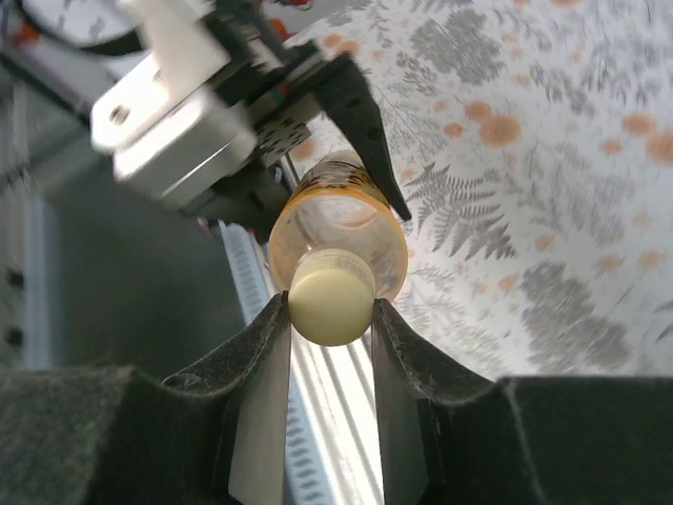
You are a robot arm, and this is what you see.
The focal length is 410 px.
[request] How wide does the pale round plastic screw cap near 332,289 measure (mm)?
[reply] About 28 millimetres, judging by the image.
